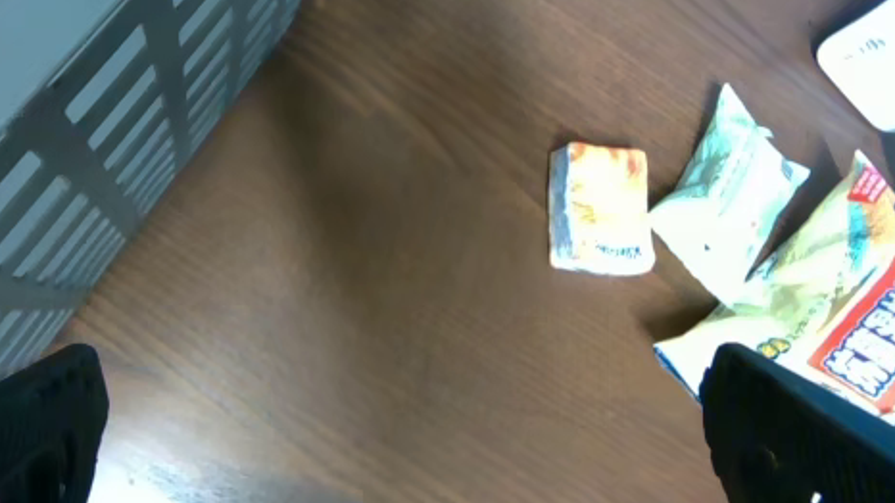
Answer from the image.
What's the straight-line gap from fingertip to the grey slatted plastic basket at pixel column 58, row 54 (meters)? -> Straight-line range from the fingertips to the grey slatted plastic basket at pixel column 58, row 54: 0.067 meters.
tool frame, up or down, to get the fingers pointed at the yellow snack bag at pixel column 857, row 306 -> In gripper coordinates, the vertical direction toward the yellow snack bag at pixel column 857, row 306 is down.
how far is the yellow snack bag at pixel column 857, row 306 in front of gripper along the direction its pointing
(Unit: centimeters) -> The fingertips would draw even with the yellow snack bag at pixel column 857, row 306 after a forward move of 20.4 centimeters.
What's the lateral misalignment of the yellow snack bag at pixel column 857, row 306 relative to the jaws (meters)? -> The off-center distance of the yellow snack bag at pixel column 857, row 306 from the gripper centerline is 0.256 meters to the right.
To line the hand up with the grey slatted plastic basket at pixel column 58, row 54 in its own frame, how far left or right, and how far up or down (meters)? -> In the gripper's frame, pointing the fingers straight at the grey slatted plastic basket at pixel column 58, row 54 calls for a shift of 0.046 meters to the left and 0.048 meters up.
